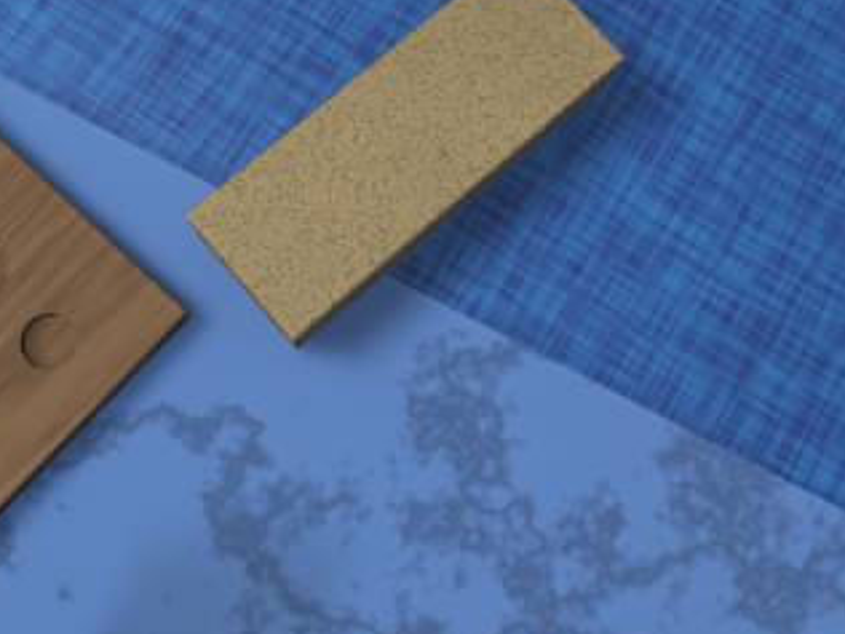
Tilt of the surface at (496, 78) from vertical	90 deg
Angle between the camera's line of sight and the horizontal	82 deg
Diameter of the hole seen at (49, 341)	15 mm
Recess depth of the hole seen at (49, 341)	4 mm
